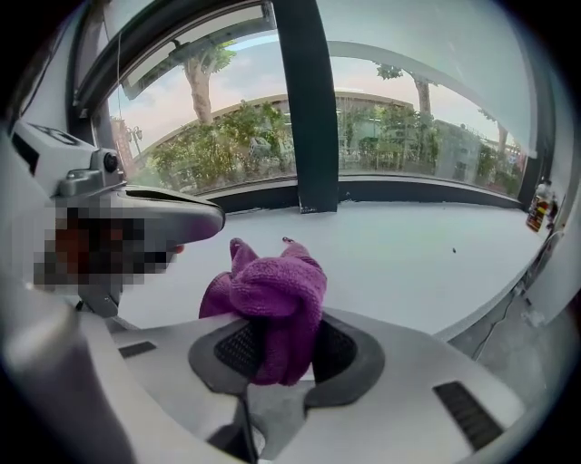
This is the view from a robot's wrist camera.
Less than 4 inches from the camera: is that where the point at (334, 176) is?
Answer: No
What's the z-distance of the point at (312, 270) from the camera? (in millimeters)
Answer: 95 millimeters
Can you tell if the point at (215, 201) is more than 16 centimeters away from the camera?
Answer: Yes
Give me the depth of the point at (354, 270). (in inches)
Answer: 5.9 inches
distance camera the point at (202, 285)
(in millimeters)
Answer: 159 millimeters
